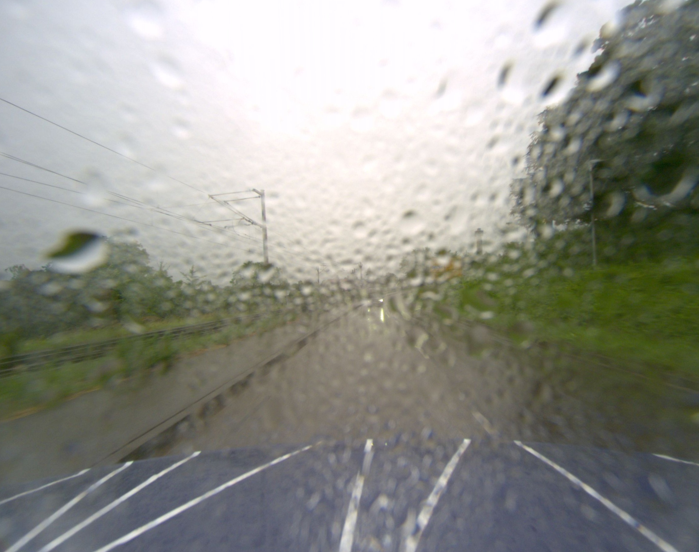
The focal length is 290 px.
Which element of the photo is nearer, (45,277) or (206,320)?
(206,320)

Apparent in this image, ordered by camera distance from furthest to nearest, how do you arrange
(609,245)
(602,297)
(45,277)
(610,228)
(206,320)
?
(45,277)
(206,320)
(610,228)
(609,245)
(602,297)

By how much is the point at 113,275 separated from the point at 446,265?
45.5m

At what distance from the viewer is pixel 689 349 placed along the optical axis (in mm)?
4588

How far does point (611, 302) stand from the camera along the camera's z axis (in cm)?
755

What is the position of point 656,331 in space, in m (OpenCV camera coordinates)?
(6.58, 1.17, 5.60)

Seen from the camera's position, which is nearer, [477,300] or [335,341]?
[335,341]

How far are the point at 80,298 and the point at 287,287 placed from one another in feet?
124

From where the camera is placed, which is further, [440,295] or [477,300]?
[440,295]

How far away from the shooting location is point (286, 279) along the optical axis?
73658 millimetres

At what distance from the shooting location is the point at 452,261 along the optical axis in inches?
1112

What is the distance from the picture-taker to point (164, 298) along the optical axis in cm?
3435

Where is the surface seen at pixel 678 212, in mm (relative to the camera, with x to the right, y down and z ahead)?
(15054, -2904, 12217)

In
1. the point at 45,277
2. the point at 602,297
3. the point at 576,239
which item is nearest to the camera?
the point at 602,297

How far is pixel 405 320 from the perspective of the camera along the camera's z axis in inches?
638

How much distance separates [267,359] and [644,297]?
1000cm

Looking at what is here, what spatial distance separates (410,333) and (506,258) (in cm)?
2091

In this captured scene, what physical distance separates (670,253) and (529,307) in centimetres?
708

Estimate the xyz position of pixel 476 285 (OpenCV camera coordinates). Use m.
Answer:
(8.74, 0.66, 18.94)

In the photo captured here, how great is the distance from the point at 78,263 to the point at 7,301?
914 inches

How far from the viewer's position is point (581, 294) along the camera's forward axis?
27.5 feet

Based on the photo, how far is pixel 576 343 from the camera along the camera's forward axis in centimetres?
632

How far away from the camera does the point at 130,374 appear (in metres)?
5.07
